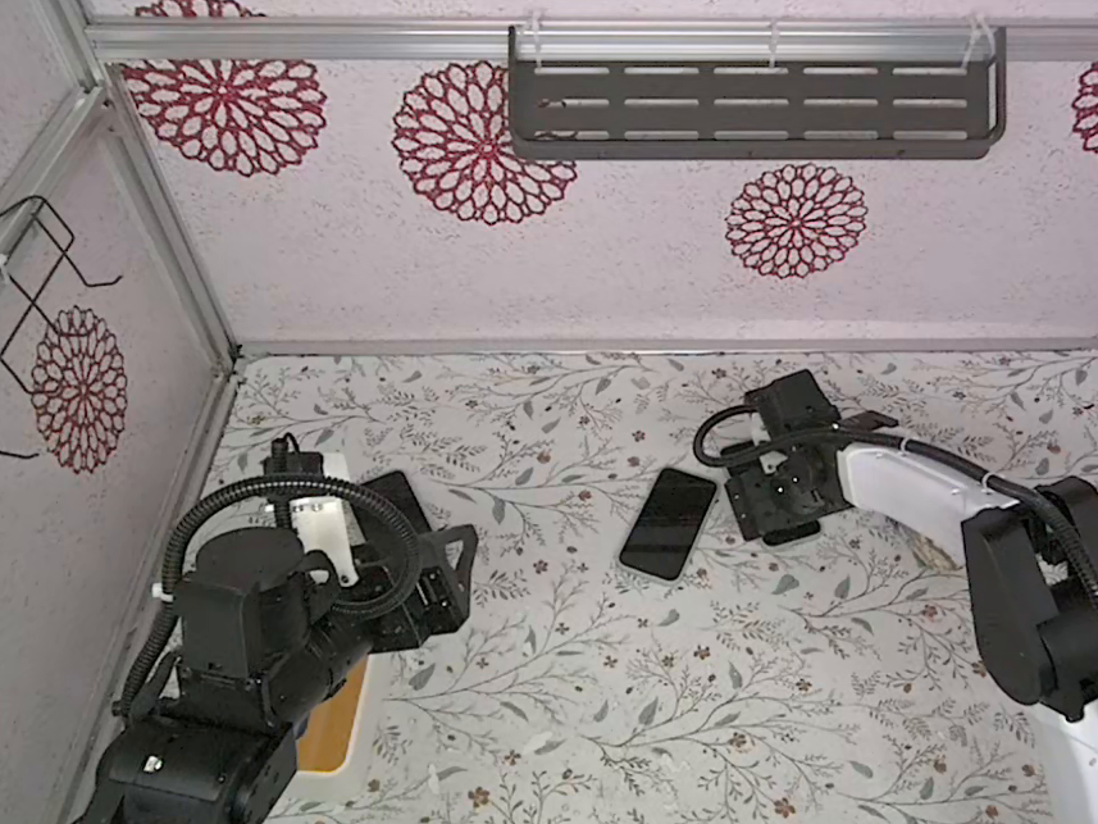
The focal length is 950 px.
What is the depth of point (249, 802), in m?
0.48
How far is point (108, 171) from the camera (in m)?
1.03
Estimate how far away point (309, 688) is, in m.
0.56
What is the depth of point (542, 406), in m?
1.17
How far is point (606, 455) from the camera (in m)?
1.13
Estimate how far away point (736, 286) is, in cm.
122.3
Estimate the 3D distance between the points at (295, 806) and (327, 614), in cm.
37.5
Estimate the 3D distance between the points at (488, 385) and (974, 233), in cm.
62.7
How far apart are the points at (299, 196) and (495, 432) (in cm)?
35.2
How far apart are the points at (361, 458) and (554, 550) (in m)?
0.26
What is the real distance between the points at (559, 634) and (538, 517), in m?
0.15
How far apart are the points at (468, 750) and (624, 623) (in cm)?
20.0
